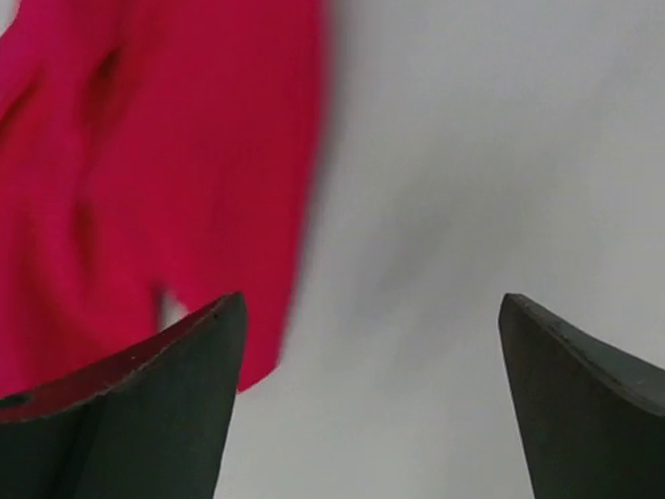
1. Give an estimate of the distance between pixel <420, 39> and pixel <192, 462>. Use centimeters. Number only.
26.7
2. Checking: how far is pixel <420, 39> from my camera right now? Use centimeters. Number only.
30.6
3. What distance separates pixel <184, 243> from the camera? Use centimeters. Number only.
31.1
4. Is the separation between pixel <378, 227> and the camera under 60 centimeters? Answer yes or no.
Yes.
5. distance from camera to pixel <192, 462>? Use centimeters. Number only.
11.6
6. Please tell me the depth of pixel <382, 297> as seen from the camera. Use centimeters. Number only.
30.1
